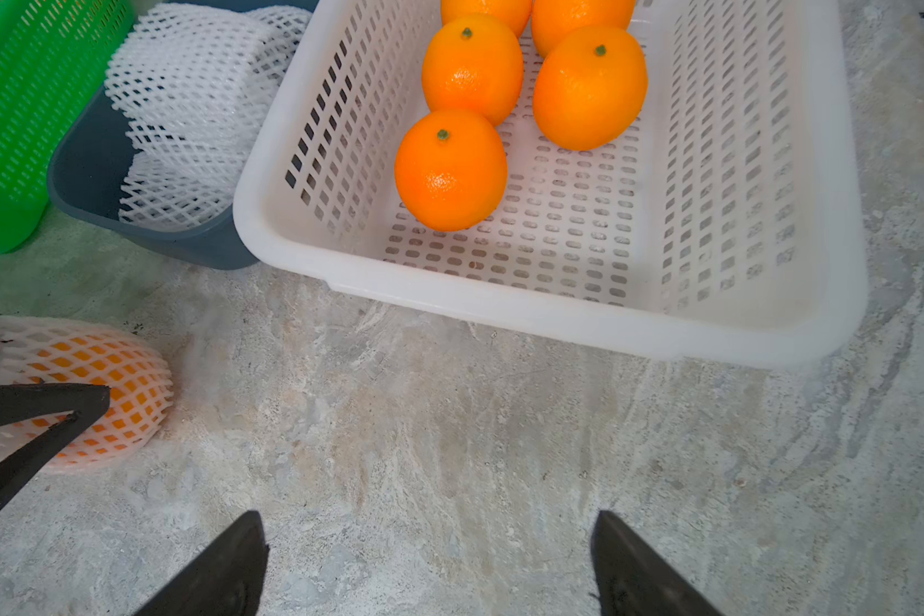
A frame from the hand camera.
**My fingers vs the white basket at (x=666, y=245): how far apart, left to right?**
Right 15.7 cm.

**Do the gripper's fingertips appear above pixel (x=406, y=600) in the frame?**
Yes.

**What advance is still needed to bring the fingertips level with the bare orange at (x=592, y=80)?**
Approx. 22.1 cm.

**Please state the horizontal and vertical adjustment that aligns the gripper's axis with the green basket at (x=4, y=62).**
Left 32.7 cm, then up 12.2 cm.

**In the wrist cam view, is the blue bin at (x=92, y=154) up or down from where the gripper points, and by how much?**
Up 6.2 cm.

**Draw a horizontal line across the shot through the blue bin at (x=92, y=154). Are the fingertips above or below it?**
Below.

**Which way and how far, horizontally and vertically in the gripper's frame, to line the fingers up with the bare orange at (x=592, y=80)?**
Right 10.9 cm, then up 10.6 cm.

